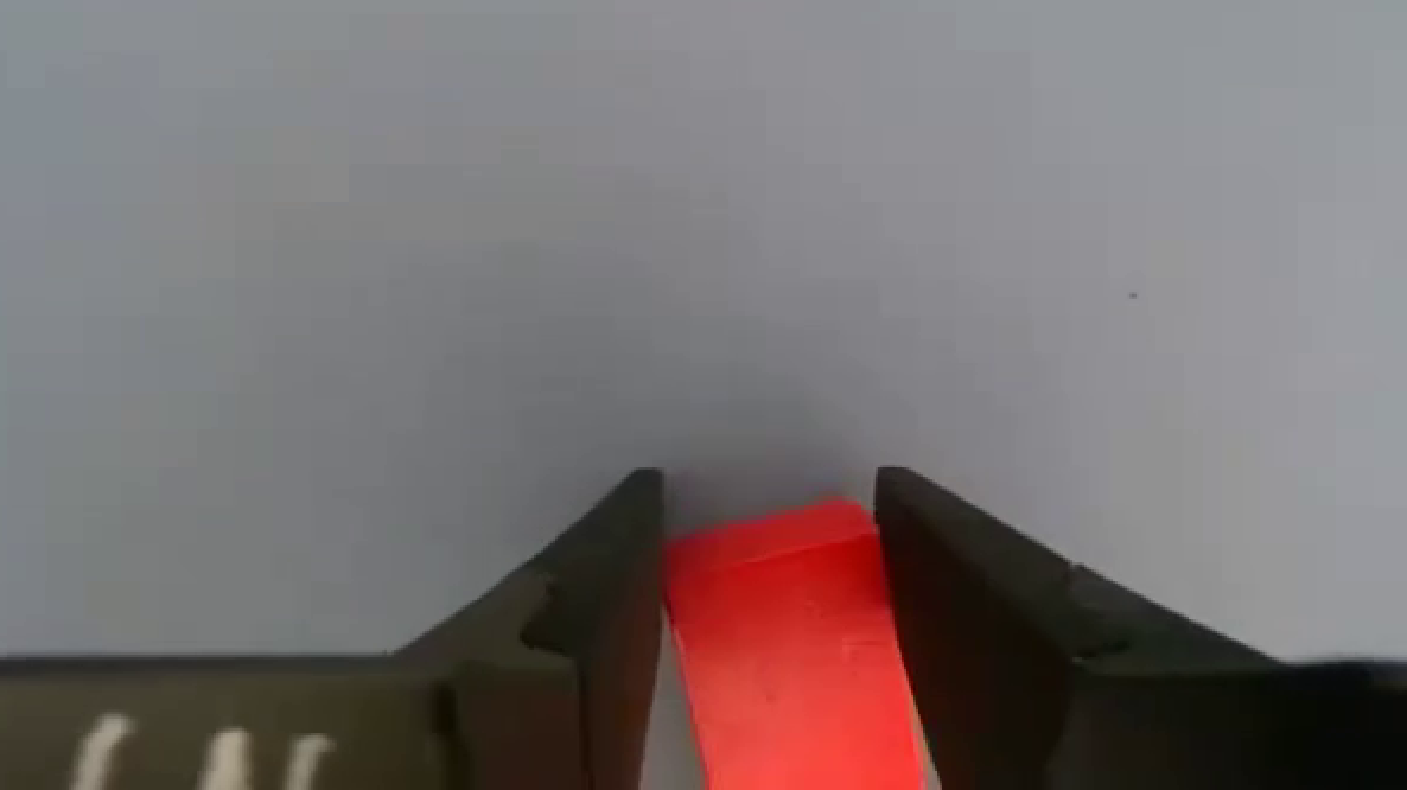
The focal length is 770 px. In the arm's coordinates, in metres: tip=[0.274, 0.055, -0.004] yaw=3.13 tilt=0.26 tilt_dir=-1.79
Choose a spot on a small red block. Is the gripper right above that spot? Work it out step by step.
Small red block: pixel (786, 625)
Where the gripper would land: (769, 496)
Gap right in the image ≈ 0.000 m
Gap up in the image ≈ -0.013 m
Image right, in the arm's axes = (cos(yaw), sin(yaw)) = (cos(3.13), sin(3.13)) = (-1.000, 0.012)
Image up, in the arm's axes = (-sin(yaw), cos(yaw)) = (-0.012, -1.000)
Move = gap right × image right + gap up × image up = 0.000 × (-1.000, 0.012) + (-0.013) × (-0.012, -1.000) = (0.000, 0.013) m
Goal = tip + move = (0.274, 0.055) + (0.000, 0.013) = (0.274, 0.068) m
Length of the move = √(0.000² + 0.013²) = 0.013 m
Lined up (within 0.02 m)? 0.013 < 0.02, so yes
